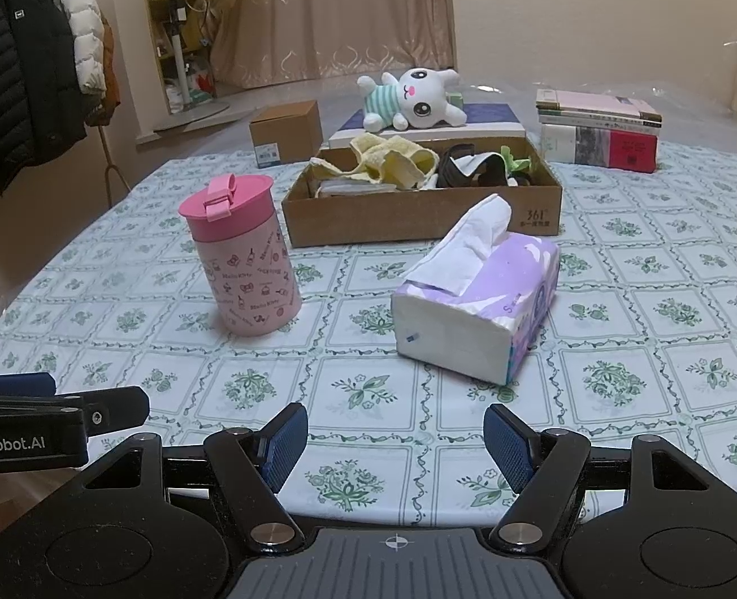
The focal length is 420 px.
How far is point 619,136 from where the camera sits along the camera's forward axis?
61.7 cm

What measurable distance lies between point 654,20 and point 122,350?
1.887 metres

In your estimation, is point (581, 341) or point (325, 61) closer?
point (581, 341)

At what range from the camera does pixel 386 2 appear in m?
1.863

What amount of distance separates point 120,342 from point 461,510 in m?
0.400

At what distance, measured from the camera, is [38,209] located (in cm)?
123.8

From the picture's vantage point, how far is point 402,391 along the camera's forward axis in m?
0.322

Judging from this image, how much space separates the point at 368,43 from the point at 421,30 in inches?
12.15

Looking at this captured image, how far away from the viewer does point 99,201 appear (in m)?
1.577

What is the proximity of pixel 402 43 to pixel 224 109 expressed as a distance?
3.328 ft

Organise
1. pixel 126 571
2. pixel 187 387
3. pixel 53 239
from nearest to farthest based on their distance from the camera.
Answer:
1. pixel 126 571
2. pixel 187 387
3. pixel 53 239

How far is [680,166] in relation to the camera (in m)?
0.633

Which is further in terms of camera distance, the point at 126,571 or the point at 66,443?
the point at 66,443

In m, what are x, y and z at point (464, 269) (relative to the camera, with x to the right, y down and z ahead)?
(0.073, -0.023, 0.317)

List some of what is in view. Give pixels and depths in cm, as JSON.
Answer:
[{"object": "table", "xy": [680, 344], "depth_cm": 30.2}, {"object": "shallow cardboard box", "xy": [420, 216], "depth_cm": 48.8}, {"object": "pink lidded cup", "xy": [242, 259], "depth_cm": 36.5}, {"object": "yellow cloth", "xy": [391, 160], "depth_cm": 52.5}, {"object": "striped shirt", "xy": [382, 104], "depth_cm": 71.1}, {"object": "purple tissue pack", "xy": [482, 298], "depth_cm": 28.9}]

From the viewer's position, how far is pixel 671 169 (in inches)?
24.55

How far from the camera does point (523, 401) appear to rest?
0.964 ft

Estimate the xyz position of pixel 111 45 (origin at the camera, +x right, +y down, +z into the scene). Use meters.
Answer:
(-0.929, -0.900, 1.091)
